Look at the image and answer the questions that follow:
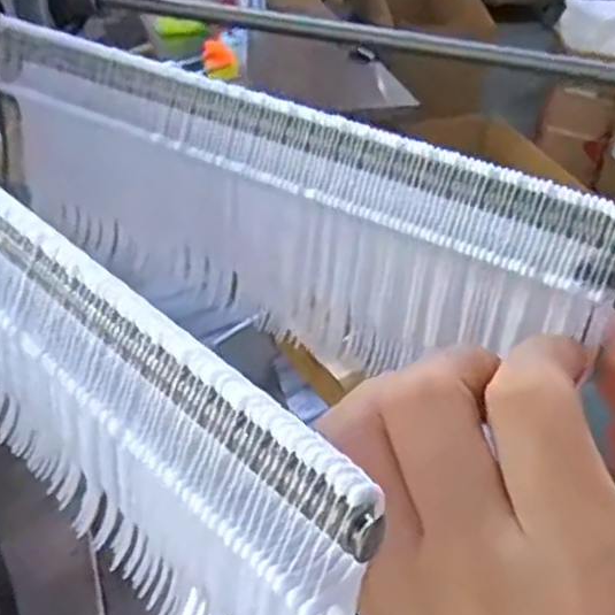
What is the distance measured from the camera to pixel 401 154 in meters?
0.210

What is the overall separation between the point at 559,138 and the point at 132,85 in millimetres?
2573

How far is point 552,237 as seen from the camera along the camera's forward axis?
0.193 meters

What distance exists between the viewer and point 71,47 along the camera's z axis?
25.4 cm

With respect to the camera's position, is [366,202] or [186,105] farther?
[186,105]

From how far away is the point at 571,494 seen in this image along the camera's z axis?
0.527ft

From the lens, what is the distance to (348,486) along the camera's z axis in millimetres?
116

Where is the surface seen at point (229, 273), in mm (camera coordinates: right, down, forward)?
(-25, -11, 262)

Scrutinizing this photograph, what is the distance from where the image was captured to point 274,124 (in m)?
0.226

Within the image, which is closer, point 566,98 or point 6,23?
point 6,23

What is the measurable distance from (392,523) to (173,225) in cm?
13.3

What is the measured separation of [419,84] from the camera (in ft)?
8.326

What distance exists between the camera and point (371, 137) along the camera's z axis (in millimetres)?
212

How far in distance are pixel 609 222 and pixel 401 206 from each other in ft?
0.171

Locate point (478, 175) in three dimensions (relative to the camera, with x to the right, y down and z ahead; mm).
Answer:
(43, -33, 201)

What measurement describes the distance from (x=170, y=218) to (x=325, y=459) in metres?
0.161

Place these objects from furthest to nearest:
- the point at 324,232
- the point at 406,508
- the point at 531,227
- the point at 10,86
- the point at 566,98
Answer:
the point at 566,98, the point at 10,86, the point at 324,232, the point at 531,227, the point at 406,508

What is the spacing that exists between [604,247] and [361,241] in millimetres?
70

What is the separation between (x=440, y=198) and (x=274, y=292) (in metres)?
0.072

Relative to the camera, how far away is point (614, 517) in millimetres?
161

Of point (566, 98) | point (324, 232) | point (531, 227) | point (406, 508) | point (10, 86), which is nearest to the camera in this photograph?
point (406, 508)

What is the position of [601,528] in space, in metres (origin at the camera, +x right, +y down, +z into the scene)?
(0.060, 0.045, 0.160)

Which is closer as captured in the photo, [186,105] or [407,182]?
[407,182]
